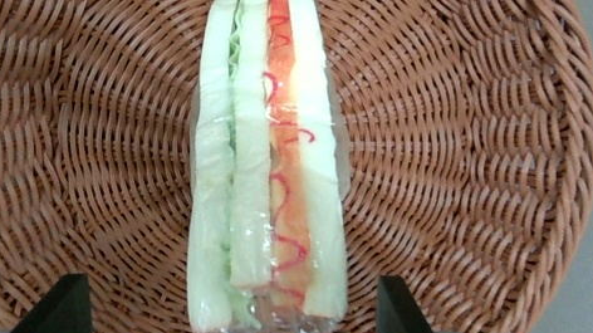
For the fingertips to be even with the sandwich at (268,147), the arm must advance 10 millimeters.
The approach-axis offset between the TCP and the basket at (19,70) is 80 millimeters.
With the gripper as reference, the basket at (19,70) sits to the left.
Laterally, the sandwich at (268,147) lies away from the gripper tips by 10 millimeters to the right.
